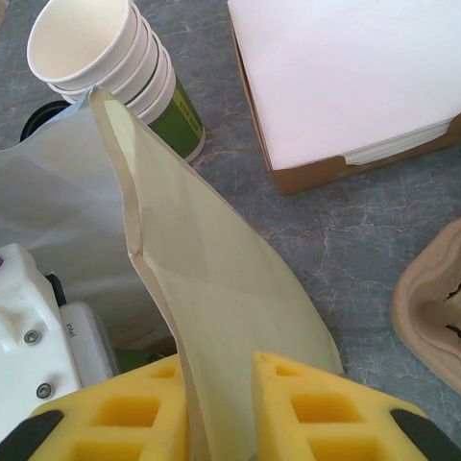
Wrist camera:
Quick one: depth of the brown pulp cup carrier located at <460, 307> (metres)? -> Relative to the camera, the brown pulp cup carrier located at <460, 307> sits at a depth of 0.257 metres.
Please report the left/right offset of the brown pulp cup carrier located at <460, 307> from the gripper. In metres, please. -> Relative to the jaws, the side-to-side position of the brown pulp cup carrier located at <460, 307> is 0.163 metres to the right.
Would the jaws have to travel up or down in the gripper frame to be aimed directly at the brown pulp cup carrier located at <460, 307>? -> For pointing at the brown pulp cup carrier located at <460, 307>, the required vertical shift in the gripper frame is down.
